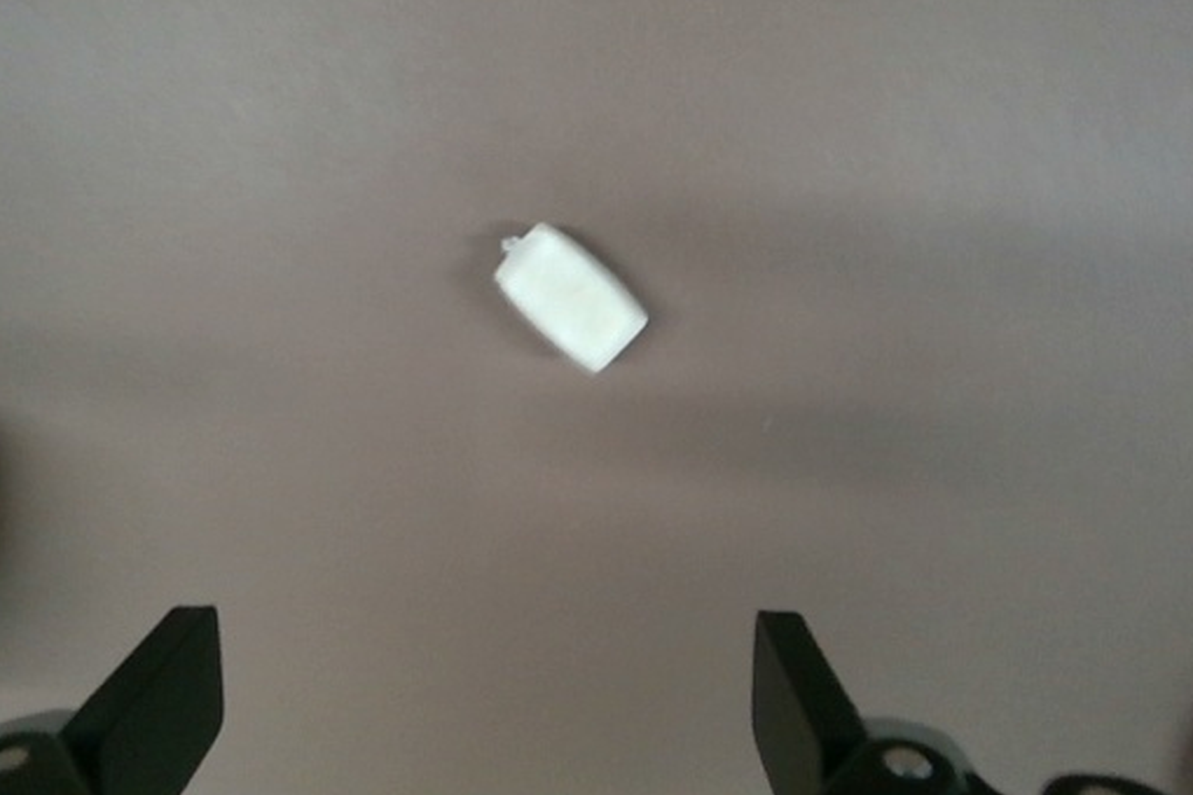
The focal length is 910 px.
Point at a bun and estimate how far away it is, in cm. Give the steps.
Location: (571, 300)
Edges: (533, 330), (596, 258)
Span in pixels = sqrt((596 - 533)^2 + (330 - 258)^2) = 96 px
Actual span ≈ 4.0 cm
Depth = focal length * actual span / span in pixels = 910 * 4.0 / 96 = 37.9 cm
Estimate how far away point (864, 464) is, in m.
0.431
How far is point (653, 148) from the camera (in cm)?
40.3
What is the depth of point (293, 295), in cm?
41.2
